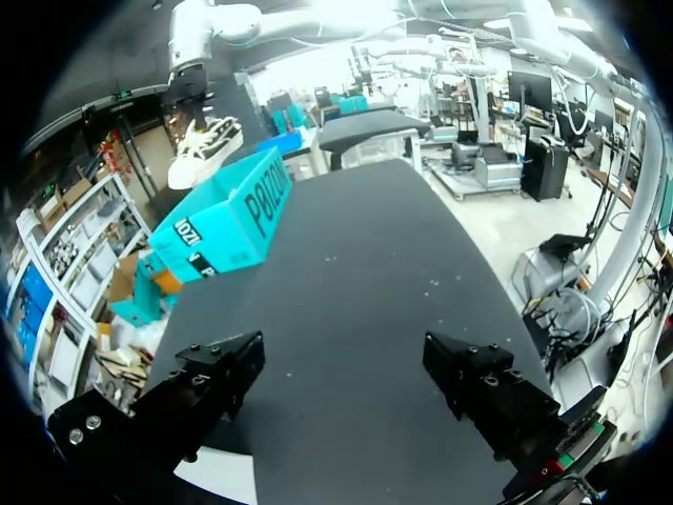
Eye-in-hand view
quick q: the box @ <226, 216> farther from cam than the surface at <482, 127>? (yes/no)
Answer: No.
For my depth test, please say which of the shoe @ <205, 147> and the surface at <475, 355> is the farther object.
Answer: The shoe @ <205, 147>.
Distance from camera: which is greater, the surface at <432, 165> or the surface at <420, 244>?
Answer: The surface at <432, 165>.
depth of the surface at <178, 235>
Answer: Approx. 37.8 centimetres.
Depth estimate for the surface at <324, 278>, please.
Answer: Approx. 37.8 centimetres.
